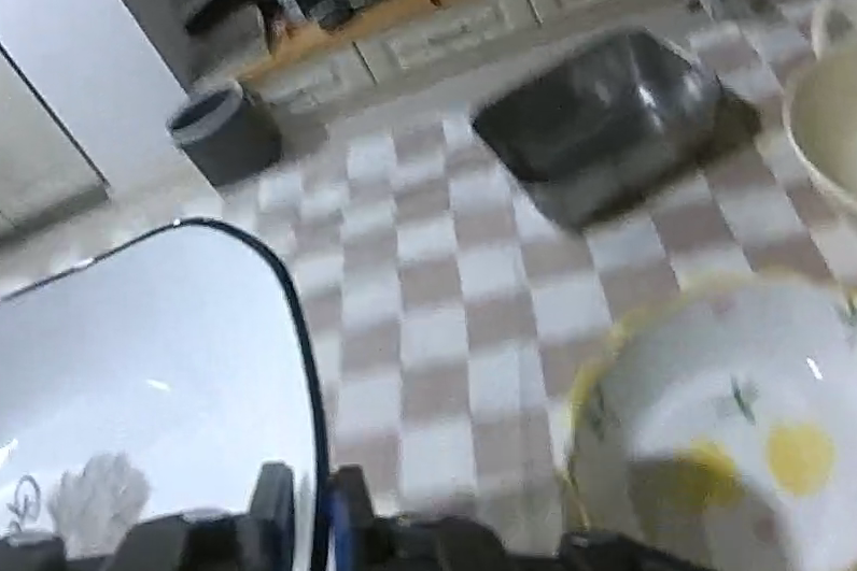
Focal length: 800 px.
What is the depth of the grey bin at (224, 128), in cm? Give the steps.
Actual size ≈ 25.8 cm
Edges: (191, 159), (267, 108)
Size in pixels = √((267 - 191)² + (159 - 108)²) = 92 px
Distance = focal length · actual size / size in pixels = 800 · 25.8 / 92 = 224.3 cm
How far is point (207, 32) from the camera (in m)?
2.368
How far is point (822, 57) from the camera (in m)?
0.352
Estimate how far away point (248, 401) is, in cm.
17.2
